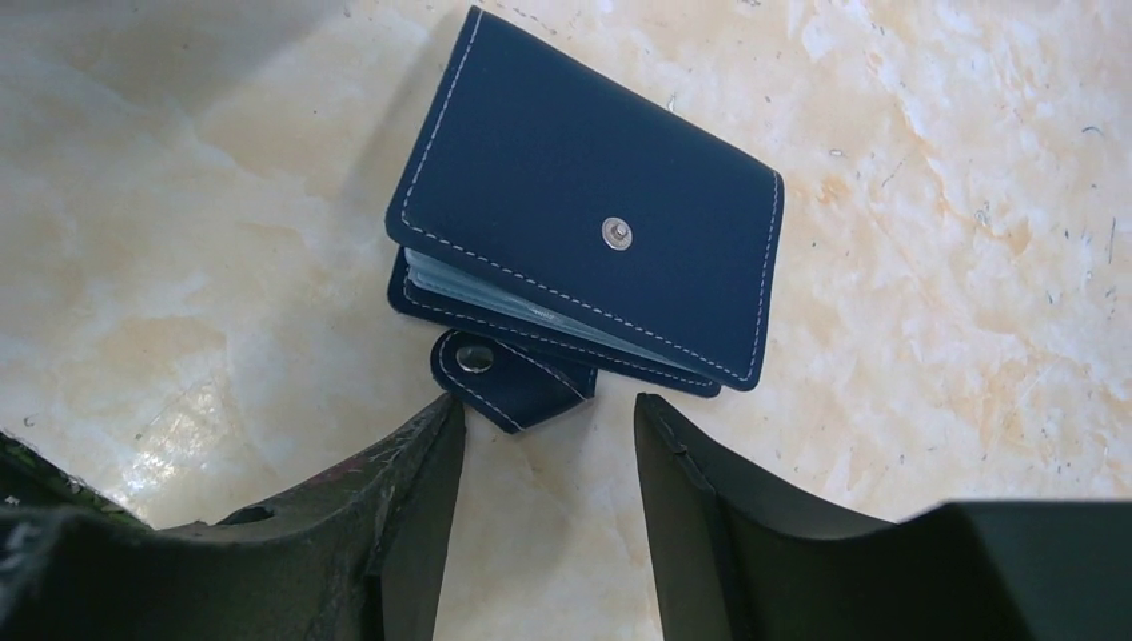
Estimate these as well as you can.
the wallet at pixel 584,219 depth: 14 centimeters
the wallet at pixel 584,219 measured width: 10 centimeters
